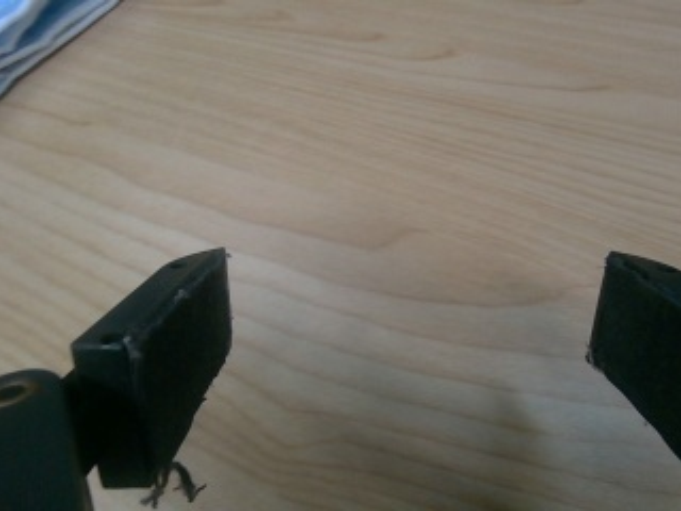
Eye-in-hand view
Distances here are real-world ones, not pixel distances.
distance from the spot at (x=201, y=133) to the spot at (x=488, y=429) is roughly 14.4 centimeters
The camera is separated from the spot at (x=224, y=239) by 15.3 centimeters.
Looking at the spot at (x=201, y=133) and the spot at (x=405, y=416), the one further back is the spot at (x=201, y=133).
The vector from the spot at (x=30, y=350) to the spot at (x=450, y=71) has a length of 18.1 centimeters.
